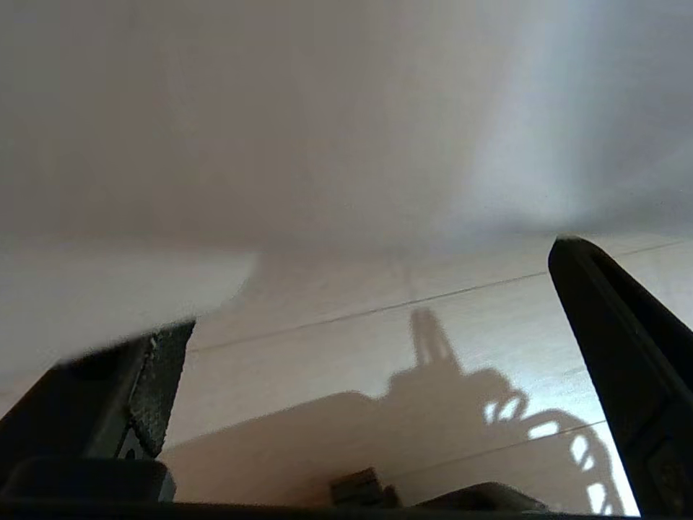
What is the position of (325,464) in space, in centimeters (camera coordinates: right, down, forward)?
(-2.4, 23.8, 54.2)

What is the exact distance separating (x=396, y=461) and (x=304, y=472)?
0.11 metres

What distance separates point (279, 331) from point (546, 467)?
36.8 cm

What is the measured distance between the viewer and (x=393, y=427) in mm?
556

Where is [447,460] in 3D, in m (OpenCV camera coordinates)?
(0.122, 0.241, 0.559)

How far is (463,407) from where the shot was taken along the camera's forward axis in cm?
57.0

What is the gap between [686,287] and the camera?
63.2 cm

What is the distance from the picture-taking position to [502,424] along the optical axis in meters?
0.57

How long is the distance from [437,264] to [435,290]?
0.107 feet

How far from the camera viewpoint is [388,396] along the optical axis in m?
0.56

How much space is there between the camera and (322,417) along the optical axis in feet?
1.80

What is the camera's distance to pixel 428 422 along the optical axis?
562 mm

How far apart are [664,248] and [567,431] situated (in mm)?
277

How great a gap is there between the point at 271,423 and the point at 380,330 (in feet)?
0.56

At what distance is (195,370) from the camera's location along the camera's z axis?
54.0cm

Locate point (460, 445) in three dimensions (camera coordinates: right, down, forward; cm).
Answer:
(13.8, 22.4, 56.3)

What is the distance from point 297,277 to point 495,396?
0.932 feet

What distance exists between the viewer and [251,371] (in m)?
0.55
